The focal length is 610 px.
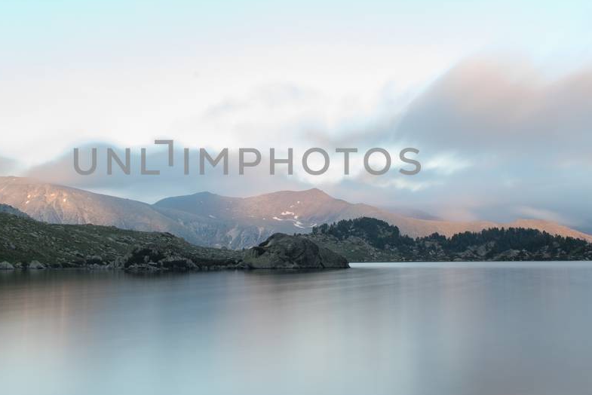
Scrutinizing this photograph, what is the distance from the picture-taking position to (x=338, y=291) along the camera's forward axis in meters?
79.9

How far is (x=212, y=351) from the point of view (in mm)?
30182

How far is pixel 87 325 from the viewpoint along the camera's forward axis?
126 feet

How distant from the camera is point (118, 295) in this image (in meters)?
62.0

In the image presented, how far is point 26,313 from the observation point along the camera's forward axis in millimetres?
43032

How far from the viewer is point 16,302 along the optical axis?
50.7 m

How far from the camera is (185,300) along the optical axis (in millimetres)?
59616
